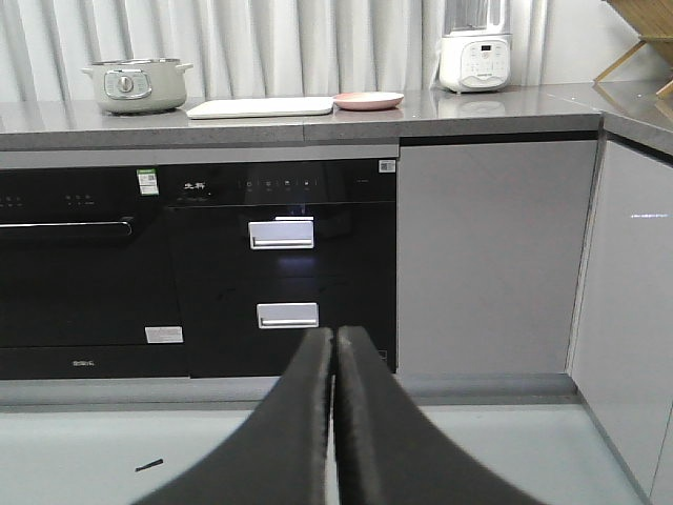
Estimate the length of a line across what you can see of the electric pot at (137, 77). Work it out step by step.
True size ~ 13.4 cm
Edges: (136, 59), (139, 111)
Size in pixels = sqrt((139 - 136)**2 + (111 - 59)**2) = 52 px
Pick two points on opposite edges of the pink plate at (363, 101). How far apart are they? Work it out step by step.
True size ~ 17.8 cm
Edges: (334, 101), (400, 101)
Size in pixels = 400 - 334 = 66 px
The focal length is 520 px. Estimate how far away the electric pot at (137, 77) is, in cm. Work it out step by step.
Distance from the camera = focal length * true size / size in pixels = 520 * 13.4 / 52 = 134.0 cm
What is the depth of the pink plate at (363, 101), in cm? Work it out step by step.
Distance from the camera = focal length * true size / size in pixels = 520 * 17.8 / 66 = 140.2 cm
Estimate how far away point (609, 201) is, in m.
1.180
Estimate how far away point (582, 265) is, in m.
1.325
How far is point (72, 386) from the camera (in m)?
1.536
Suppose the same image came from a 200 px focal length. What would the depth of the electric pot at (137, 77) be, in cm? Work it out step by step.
Distance from the camera = focal length * true size / size in pixels = 200 * 13.4 / 52 = 51.5 cm
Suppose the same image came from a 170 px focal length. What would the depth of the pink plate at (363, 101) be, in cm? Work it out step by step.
Distance from the camera = focal length * true size / size in pixels = 170 * 17.8 / 66 = 45.8 cm
